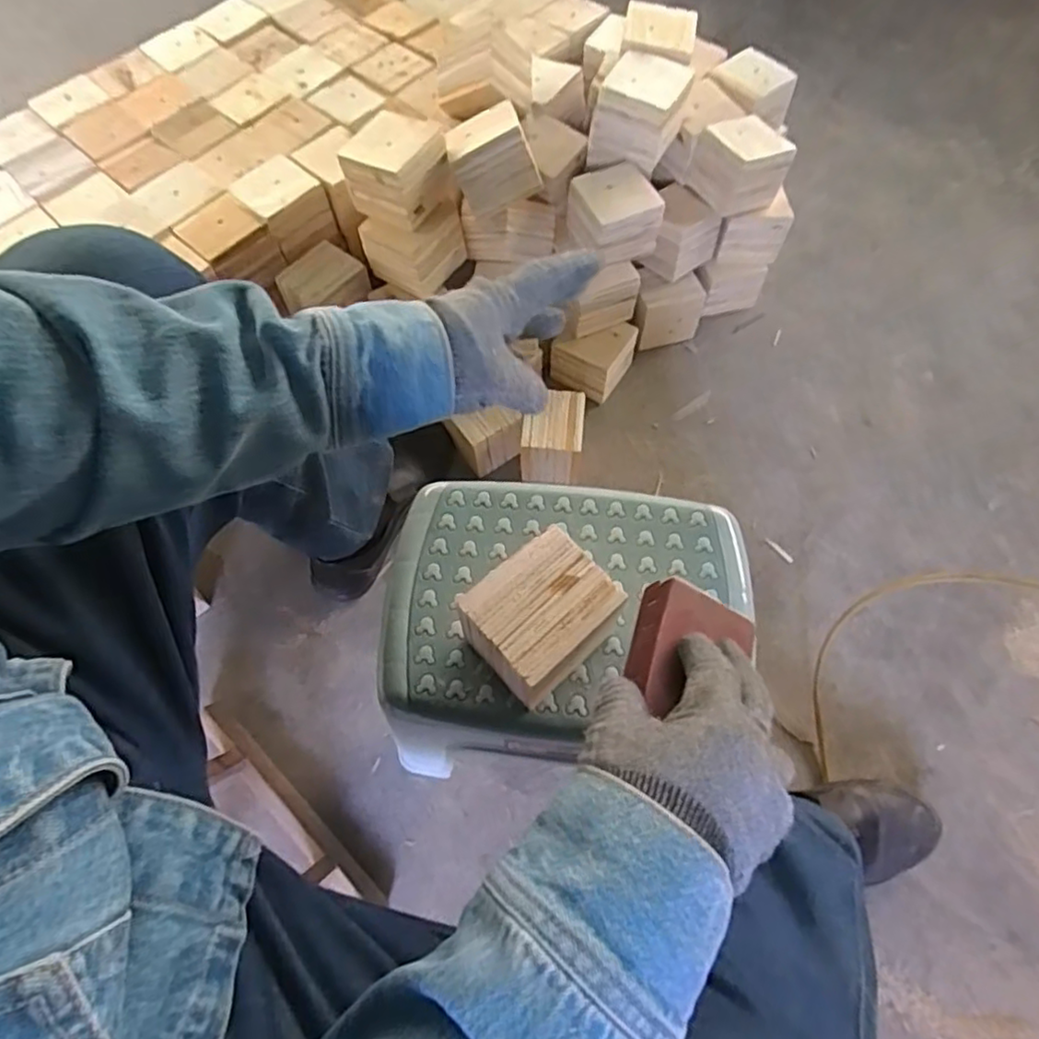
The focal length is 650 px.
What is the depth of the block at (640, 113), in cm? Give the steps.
Opposite edges: (635, 50), (601, 167)
Actual size ≈ 17.0 cm
Size in the image = √((635 - 601)² + (167 - 50)²) = 122 px
Distance from the camera = focal length × actual size / size in the image = 650 × 17.0 / 122 = 90.6 cm
